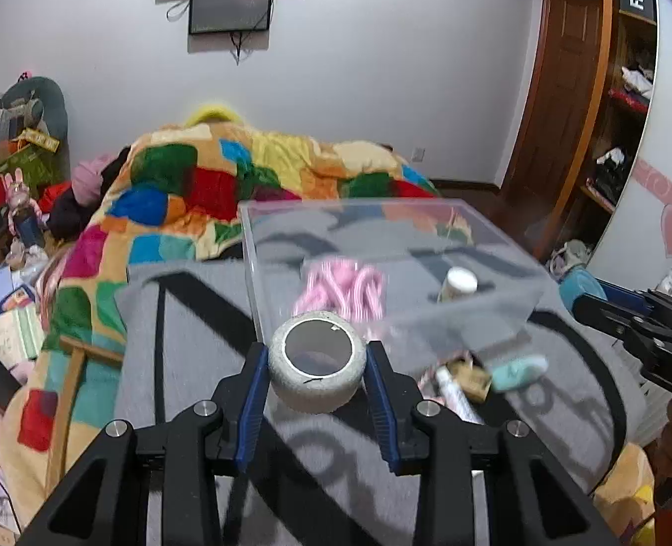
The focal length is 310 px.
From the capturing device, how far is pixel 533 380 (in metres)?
0.22

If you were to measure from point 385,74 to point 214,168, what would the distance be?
1.40m

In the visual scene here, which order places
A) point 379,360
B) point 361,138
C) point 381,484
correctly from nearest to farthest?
point 379,360 < point 381,484 < point 361,138

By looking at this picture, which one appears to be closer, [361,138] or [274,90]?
[274,90]

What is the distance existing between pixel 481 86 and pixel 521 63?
1.717 feet

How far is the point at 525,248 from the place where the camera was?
5.480ft

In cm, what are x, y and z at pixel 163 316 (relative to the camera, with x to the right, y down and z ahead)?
(-15.2, 3.9, 23.7)

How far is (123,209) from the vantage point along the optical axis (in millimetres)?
509

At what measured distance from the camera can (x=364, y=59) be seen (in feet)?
4.65

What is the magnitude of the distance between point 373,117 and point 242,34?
923 mm

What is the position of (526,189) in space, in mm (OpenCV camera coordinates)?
(1499, -648, 1991)

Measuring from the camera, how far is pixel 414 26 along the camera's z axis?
132.3 cm

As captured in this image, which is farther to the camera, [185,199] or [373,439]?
[185,199]

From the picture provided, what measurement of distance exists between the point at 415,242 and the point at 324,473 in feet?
0.90

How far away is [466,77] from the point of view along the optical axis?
163.4cm

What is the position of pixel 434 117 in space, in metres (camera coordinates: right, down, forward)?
(0.677, -1.043, 1.799)

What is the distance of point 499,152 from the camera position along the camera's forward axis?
7.052ft

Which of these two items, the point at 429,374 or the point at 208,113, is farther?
the point at 208,113

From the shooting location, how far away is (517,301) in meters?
0.22

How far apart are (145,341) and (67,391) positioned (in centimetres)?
17.3

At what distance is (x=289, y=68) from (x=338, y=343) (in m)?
1.67

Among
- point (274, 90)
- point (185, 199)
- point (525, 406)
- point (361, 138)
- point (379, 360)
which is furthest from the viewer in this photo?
point (361, 138)

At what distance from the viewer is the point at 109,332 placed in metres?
0.34
